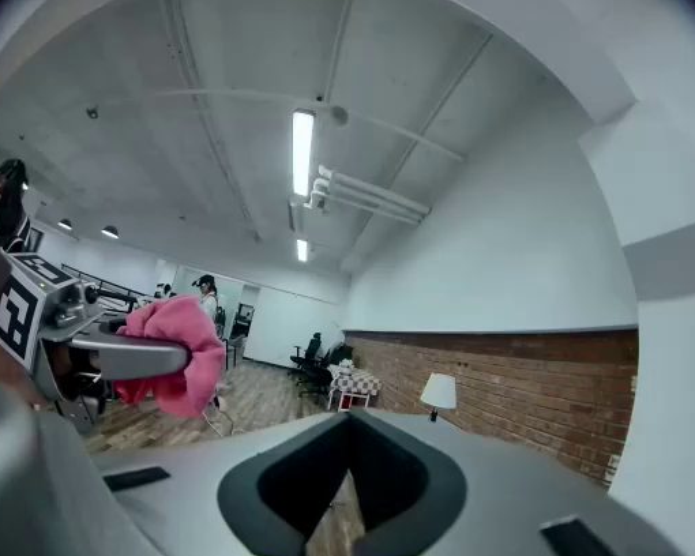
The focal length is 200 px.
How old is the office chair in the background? I can't tell the chair's age from a photo.
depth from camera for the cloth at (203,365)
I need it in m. About 0.15 m
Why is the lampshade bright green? It isn't green; the lampshade is white.
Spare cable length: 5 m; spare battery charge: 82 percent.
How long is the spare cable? The spare cable is 5 m long.
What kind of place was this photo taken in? A large indoor room, like a workspace
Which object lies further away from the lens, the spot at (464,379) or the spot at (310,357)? The spot at (310,357)
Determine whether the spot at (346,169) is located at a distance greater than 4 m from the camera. No
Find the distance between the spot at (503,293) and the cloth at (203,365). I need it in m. About 1.33 m
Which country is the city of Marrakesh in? Morocco
